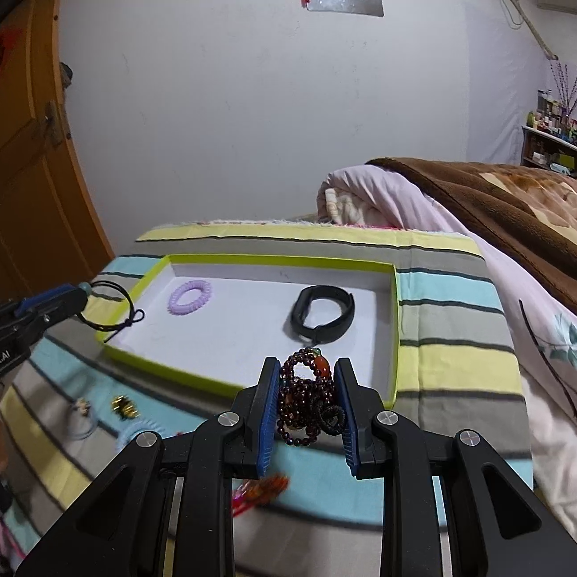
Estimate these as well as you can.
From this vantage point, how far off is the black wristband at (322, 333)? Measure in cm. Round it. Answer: 23
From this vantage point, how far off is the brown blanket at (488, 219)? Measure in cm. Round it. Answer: 45
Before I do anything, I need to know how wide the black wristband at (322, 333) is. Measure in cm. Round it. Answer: 5
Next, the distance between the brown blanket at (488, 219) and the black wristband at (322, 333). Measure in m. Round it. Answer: 0.46
